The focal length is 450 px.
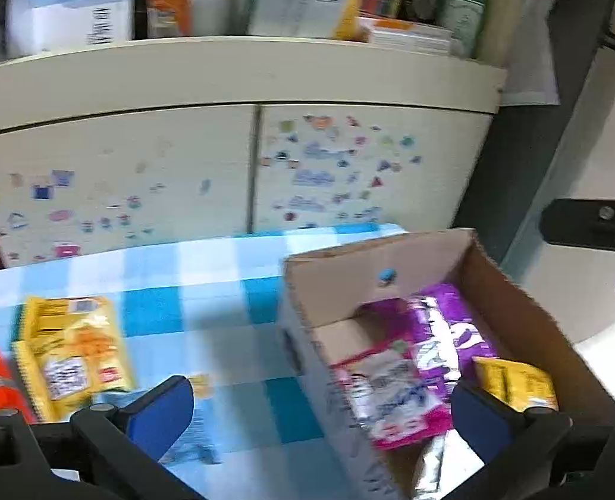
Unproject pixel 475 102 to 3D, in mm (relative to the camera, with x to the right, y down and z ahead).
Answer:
(181, -164, 441)

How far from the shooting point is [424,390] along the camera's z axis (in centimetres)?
28.1

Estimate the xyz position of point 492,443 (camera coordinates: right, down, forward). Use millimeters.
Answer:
(50, 52, 105)

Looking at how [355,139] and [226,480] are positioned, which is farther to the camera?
[355,139]

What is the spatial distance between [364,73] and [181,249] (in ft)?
0.80

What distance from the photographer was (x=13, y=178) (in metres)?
0.33

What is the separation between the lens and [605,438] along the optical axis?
0.07 m

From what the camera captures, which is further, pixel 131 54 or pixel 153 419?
pixel 131 54

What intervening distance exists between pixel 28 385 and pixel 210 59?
29.0 cm

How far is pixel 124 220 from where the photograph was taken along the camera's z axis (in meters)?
0.40

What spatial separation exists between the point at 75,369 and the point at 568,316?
721mm

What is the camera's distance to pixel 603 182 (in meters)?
0.43

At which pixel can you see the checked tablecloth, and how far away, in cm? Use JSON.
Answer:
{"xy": [194, 277], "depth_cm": 40.4}

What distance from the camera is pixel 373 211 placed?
501 millimetres

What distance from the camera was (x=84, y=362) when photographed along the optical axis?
0.955 feet

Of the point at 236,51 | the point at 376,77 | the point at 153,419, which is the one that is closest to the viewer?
the point at 153,419

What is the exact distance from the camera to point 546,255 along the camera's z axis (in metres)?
0.50

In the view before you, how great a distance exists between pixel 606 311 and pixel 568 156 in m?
0.46
